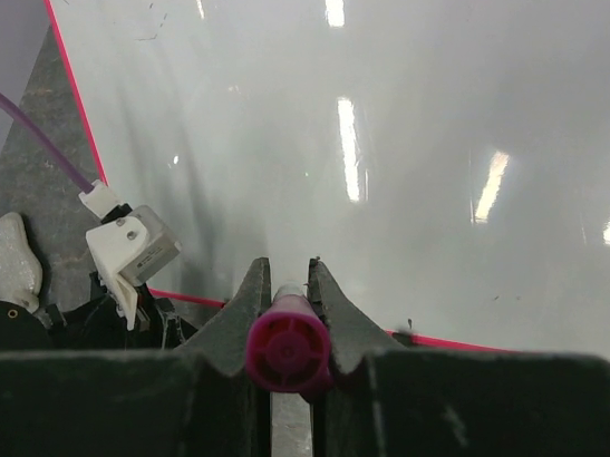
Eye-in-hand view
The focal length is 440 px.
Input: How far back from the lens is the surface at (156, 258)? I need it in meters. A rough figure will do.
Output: approximately 0.28 meters
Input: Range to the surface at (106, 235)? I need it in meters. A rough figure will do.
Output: approximately 0.28 meters
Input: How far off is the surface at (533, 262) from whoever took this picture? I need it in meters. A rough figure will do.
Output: approximately 0.25 meters
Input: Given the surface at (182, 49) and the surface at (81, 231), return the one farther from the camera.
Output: the surface at (81, 231)
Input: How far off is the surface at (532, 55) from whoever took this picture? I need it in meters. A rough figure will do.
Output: approximately 0.21 meters
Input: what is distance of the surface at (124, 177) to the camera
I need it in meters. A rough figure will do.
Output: approximately 0.38 meters
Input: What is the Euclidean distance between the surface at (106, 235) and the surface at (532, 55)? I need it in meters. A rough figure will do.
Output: approximately 0.26 meters
